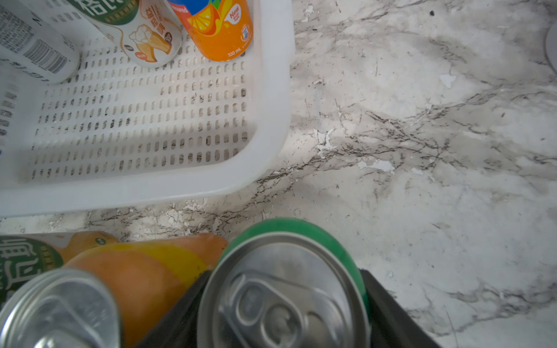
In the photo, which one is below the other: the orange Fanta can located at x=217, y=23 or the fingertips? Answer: The fingertips.
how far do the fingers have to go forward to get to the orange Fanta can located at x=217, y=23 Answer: Approx. 5.5in.
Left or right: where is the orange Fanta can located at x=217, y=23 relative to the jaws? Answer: Left.
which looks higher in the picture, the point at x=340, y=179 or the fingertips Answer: The point at x=340, y=179.
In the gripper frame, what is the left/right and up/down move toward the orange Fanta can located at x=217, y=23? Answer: 2.2in left, 4.7in up.
